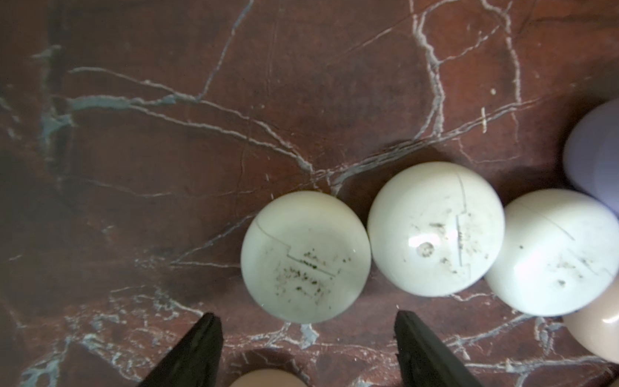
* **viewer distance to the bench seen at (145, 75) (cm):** 9
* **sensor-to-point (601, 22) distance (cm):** 9
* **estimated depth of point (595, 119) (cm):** 9
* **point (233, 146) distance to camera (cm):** 10
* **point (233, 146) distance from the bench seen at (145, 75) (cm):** 4
